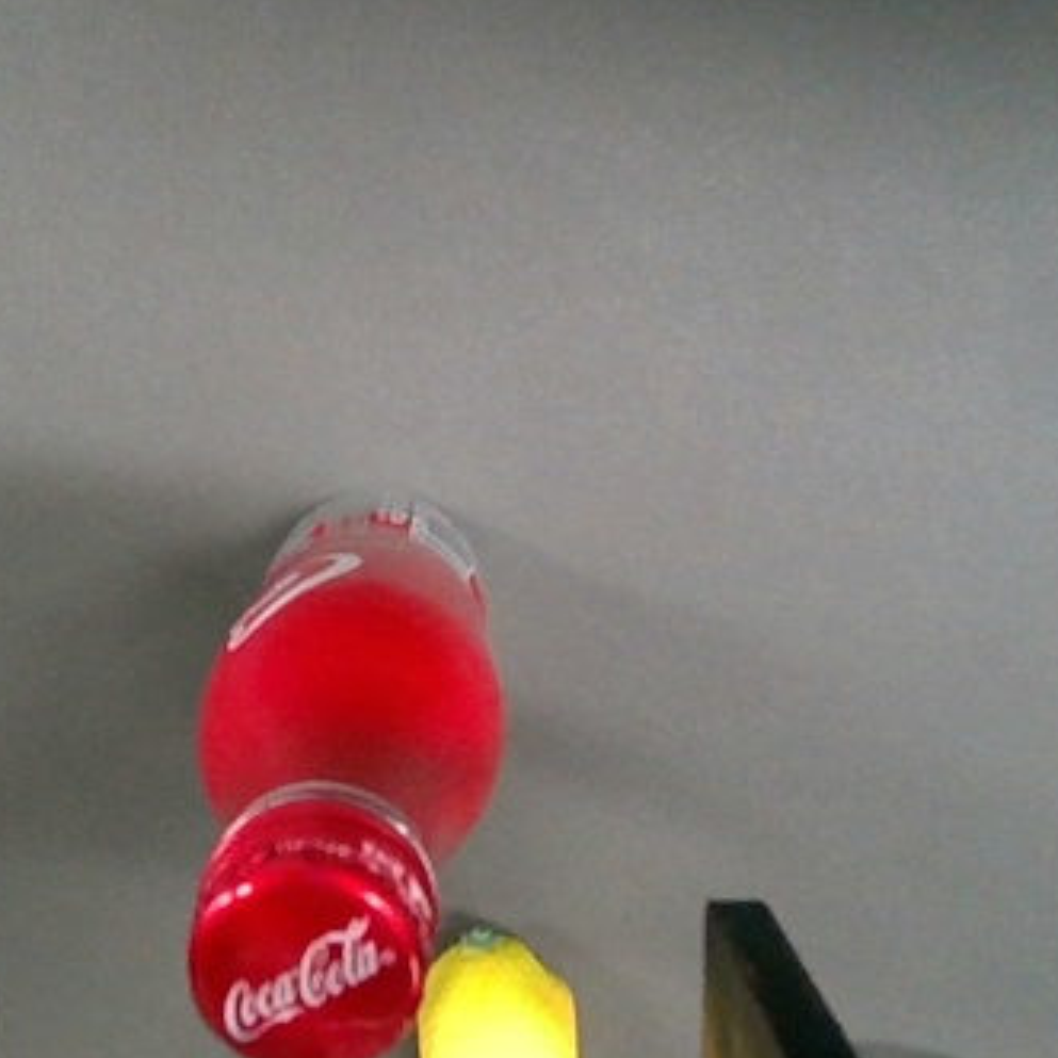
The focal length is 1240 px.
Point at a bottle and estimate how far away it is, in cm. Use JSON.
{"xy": [350, 723], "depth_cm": 16.6}
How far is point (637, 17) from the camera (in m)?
0.28
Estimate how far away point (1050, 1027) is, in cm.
31.9
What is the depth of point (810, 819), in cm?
30.9
